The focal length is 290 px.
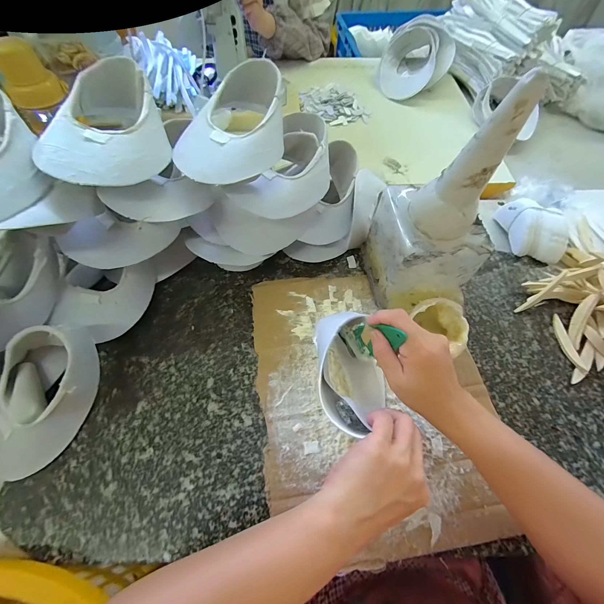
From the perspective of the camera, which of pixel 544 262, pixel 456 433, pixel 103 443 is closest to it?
pixel 456 433

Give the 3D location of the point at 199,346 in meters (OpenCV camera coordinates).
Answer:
(-0.135, 0.059, 0.381)

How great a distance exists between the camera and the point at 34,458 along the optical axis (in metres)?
0.313

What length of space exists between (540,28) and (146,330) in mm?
1018

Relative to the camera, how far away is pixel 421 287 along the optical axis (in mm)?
355

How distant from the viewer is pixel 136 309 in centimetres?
39.1

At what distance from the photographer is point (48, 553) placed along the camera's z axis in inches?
11.07

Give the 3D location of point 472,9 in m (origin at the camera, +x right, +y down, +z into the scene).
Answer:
(0.410, -0.701, 0.694)

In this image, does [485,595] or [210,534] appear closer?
[210,534]

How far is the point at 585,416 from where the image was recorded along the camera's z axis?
349mm

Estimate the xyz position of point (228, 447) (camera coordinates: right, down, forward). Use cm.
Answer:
(-8.3, 16.4, 32.6)

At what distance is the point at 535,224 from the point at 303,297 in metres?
0.374

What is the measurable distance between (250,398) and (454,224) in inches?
11.84

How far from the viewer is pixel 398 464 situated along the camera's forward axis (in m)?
0.214

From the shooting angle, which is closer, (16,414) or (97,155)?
(97,155)

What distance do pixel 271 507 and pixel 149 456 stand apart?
0.145 meters

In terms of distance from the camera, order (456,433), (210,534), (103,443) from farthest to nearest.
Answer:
1. (103,443)
2. (210,534)
3. (456,433)

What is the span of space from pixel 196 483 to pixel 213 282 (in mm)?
253

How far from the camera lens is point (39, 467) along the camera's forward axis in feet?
1.028

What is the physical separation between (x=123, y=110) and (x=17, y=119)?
109 millimetres

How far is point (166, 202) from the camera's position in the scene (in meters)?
0.318

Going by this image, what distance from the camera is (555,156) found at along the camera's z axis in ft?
2.093

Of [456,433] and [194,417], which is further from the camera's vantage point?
[194,417]
